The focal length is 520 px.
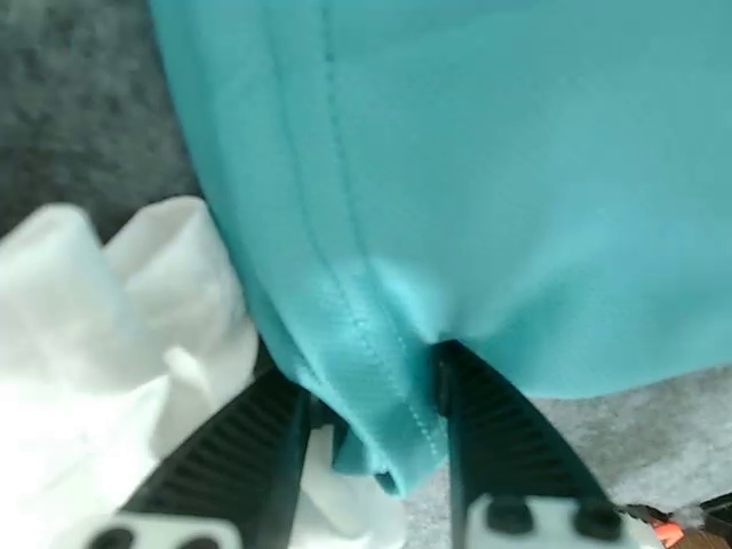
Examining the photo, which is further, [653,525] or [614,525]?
[653,525]

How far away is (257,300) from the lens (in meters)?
0.096

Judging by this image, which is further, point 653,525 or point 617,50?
point 653,525

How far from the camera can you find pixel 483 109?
0.088 metres

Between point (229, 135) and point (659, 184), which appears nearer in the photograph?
point (229, 135)

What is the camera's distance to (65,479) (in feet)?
0.282

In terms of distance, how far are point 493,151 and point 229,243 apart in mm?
49

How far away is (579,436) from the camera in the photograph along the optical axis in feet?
0.590

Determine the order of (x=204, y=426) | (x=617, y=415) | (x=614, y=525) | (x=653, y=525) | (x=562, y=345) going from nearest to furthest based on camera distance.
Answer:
(x=614, y=525) < (x=204, y=426) < (x=562, y=345) < (x=617, y=415) < (x=653, y=525)

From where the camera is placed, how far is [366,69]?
78mm

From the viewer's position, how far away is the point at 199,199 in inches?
3.32

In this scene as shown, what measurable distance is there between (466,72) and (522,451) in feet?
0.214

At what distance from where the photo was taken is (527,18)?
0.081 meters

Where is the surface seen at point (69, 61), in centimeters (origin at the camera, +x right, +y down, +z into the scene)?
(-4.0, -2.9, 7.1)

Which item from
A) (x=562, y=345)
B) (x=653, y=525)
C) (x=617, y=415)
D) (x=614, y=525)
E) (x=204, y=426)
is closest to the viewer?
(x=614, y=525)

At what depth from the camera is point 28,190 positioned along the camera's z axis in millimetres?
81

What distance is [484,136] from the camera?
0.091 meters

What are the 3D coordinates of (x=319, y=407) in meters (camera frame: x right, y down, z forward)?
(-0.010, 0.030, 0.117)

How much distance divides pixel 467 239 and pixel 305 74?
45 millimetres

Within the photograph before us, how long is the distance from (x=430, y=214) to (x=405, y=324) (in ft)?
0.083

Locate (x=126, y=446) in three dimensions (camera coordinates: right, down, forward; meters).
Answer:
(-0.041, 0.029, 0.089)

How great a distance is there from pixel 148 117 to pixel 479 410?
0.079 m
